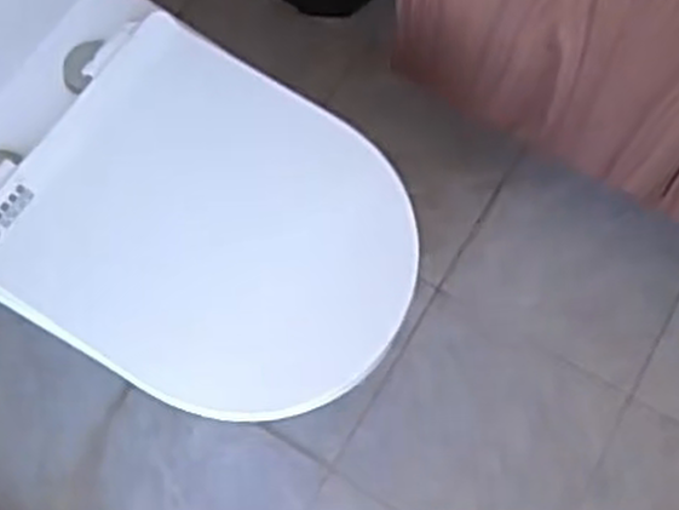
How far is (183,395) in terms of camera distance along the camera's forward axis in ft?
3.258

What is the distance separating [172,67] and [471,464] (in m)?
0.622

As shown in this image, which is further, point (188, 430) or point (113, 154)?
point (188, 430)

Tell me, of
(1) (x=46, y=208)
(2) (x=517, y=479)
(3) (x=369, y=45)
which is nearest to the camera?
(1) (x=46, y=208)

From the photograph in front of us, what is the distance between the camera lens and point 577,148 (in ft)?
3.854

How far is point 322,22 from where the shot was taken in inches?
58.10

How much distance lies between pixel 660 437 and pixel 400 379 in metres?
0.341

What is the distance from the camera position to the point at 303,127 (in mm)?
1010

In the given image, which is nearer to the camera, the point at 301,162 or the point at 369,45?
the point at 301,162

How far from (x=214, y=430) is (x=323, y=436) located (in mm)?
144

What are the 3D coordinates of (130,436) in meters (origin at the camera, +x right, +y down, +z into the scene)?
(-0.276, 0.239, 1.285)

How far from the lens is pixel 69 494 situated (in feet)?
4.181

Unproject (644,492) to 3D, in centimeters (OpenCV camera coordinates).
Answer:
(38.4, 29.8, 124.1)

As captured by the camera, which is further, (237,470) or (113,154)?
(237,470)

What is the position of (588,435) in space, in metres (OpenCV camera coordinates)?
(0.321, 0.232, 1.265)

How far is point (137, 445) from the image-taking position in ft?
4.208

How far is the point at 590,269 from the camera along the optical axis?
1.331 m

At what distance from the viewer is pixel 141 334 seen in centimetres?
100.0

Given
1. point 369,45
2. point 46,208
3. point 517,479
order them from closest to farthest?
1. point 46,208
2. point 517,479
3. point 369,45

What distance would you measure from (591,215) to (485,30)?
386 mm

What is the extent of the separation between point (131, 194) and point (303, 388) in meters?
0.269

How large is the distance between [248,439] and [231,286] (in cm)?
33.7

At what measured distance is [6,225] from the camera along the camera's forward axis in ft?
3.210
